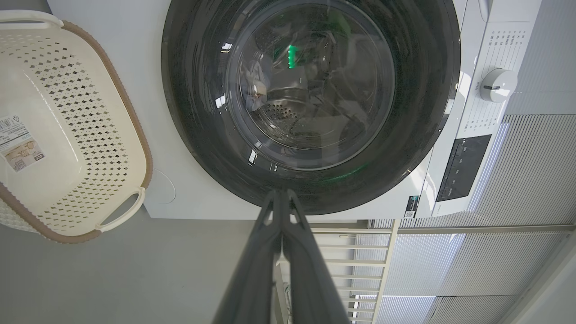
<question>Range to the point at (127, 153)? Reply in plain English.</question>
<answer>The camera sees the point at (127, 153) at a depth of 414 millimeters.</answer>
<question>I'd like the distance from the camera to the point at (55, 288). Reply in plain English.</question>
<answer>The point at (55, 288) has a depth from the camera of 350 millimeters.</answer>
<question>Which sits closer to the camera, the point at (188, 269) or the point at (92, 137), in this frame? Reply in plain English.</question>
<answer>Comparing how far the point at (188, 269) and the point at (92, 137) are from the camera, the nearer is the point at (92, 137).</answer>
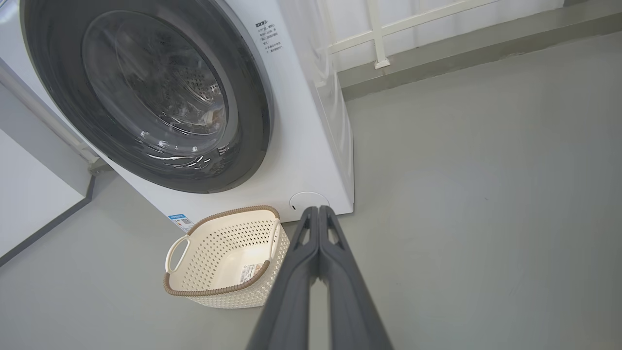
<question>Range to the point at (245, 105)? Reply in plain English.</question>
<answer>The camera sees the point at (245, 105) at a depth of 406 millimeters.</answer>
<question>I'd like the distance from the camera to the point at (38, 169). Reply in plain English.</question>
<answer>The point at (38, 169) has a depth from the camera of 1292 millimeters.</answer>
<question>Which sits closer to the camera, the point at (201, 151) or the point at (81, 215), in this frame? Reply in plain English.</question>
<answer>Comparing how far the point at (201, 151) and the point at (81, 215) are from the camera, the nearer is the point at (201, 151).</answer>
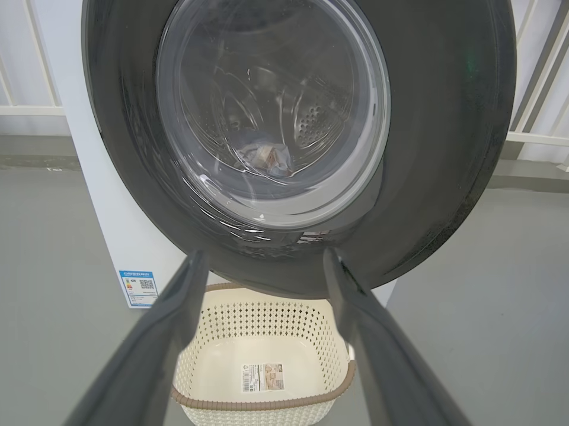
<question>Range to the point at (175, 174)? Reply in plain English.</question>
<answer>The camera sees the point at (175, 174) at a depth of 418 millimeters.</answer>
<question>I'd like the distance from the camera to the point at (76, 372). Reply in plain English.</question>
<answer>The point at (76, 372) has a depth from the camera of 492 millimeters.</answer>
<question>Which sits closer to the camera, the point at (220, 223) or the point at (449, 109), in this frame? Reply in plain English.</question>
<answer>Comparing how far the point at (220, 223) and the point at (449, 109) are from the camera, the nearer is the point at (449, 109).</answer>
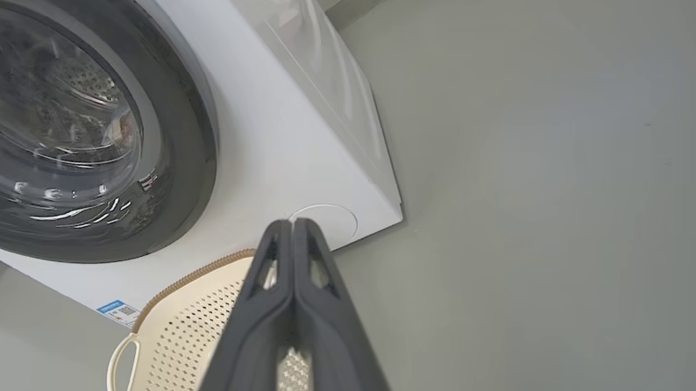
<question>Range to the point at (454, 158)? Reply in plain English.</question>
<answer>The camera sees the point at (454, 158) at a depth of 678 millimeters.</answer>
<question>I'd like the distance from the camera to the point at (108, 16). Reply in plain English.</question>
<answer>The point at (108, 16) has a depth from the camera of 331 millimeters.</answer>
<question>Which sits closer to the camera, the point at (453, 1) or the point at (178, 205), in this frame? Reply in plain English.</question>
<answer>Comparing how far the point at (453, 1) and the point at (178, 205) are from the camera, the nearer is the point at (178, 205).</answer>
